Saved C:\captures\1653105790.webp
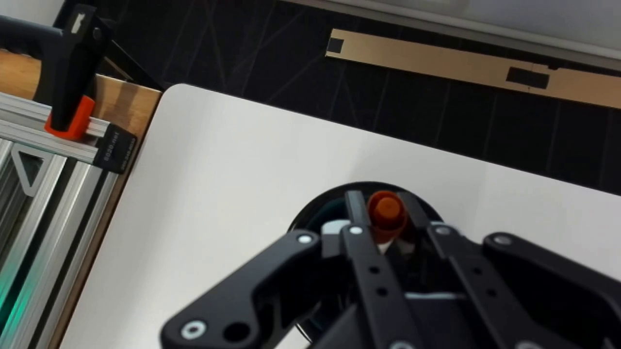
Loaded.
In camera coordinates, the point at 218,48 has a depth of 123.7 centimeters.
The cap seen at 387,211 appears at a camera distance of 15.6 centimeters.
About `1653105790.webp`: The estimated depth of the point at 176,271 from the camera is 30.6 centimeters.
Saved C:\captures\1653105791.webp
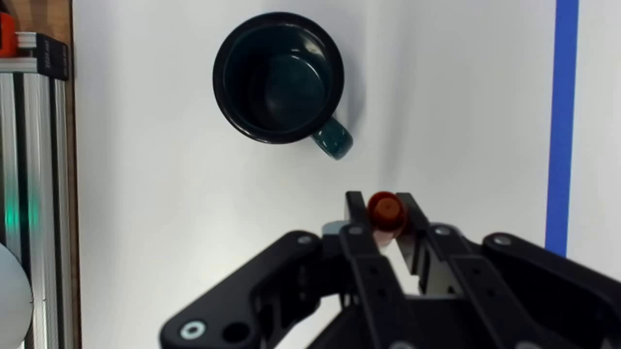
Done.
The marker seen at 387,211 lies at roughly 15.2 centimeters from the camera.
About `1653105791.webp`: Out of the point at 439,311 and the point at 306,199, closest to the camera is the point at 439,311.
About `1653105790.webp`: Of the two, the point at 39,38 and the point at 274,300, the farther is the point at 39,38.
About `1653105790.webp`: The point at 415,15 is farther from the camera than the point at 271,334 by 108.6 centimeters.
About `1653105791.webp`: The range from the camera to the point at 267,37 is 30.0 centimeters.
